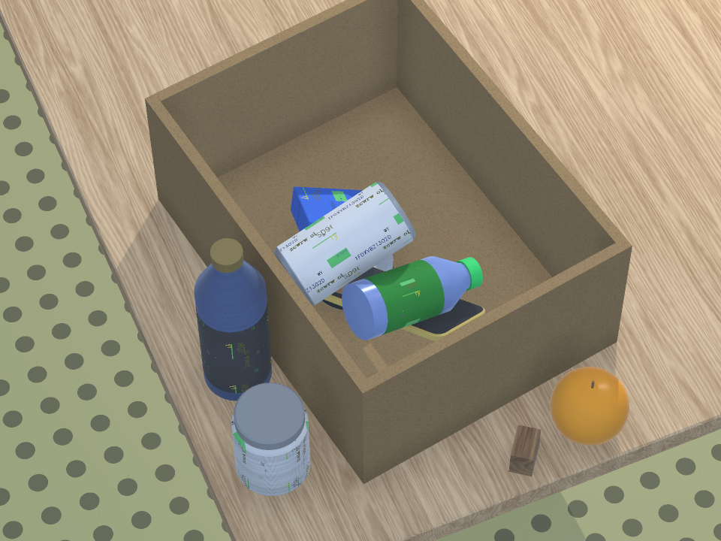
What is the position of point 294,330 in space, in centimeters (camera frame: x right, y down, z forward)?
(-6.3, 5.7, 220.9)

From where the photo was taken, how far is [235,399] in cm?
229.5

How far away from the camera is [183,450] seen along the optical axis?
3137 mm

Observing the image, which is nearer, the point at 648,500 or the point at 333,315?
the point at 333,315

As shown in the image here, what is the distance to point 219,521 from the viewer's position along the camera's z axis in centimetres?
307.6

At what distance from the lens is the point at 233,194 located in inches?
95.80

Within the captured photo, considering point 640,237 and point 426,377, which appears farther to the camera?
point 640,237

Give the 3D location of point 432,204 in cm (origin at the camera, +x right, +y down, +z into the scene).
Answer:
(7.5, -6.8, 242.4)

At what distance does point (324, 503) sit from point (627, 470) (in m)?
0.966

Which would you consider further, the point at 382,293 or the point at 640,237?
the point at 640,237

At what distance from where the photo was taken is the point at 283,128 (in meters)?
2.447

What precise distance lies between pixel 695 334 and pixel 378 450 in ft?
1.180

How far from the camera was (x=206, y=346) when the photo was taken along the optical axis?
7.326ft

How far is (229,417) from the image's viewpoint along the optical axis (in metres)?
2.287

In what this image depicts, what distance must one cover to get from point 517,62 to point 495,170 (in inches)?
8.02

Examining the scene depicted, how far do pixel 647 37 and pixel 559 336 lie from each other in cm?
45.6

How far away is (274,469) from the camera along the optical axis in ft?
7.183
